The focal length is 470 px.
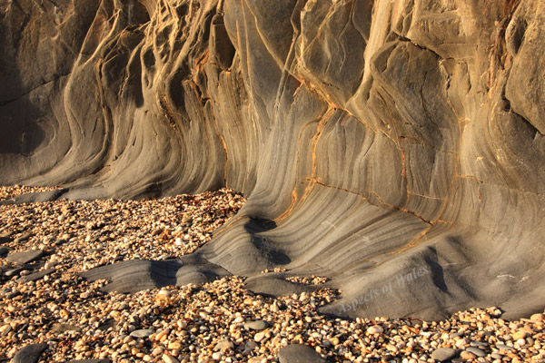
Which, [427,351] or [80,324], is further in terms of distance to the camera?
[80,324]

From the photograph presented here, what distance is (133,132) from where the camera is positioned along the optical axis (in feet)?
32.2

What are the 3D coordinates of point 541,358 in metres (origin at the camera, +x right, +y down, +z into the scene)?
(1.70, 1.12, 2.95)

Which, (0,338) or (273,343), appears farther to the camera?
(0,338)

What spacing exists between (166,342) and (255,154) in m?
4.43

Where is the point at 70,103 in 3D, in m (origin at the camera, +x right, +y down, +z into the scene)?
(-4.56, -1.75, 10.53)

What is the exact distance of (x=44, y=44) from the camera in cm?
1091

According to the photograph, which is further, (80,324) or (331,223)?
(331,223)

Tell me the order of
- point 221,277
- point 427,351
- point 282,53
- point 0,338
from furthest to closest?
point 282,53, point 221,277, point 0,338, point 427,351

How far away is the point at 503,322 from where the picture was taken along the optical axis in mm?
3488

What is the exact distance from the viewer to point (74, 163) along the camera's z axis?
10.2 metres

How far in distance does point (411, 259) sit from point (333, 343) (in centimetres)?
116

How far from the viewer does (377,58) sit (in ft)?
15.5

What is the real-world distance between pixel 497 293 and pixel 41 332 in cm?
395

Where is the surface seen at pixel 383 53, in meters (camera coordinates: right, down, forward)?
(1.12, -1.28, 4.70)

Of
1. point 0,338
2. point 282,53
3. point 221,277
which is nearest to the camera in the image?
point 0,338

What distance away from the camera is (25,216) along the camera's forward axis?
323 inches

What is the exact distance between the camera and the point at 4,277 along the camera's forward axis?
227 inches

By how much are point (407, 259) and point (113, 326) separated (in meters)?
2.66

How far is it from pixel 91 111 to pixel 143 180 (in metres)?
2.71

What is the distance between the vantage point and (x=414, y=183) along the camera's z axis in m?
4.89

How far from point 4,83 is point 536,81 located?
36.3 feet

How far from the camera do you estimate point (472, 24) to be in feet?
13.1
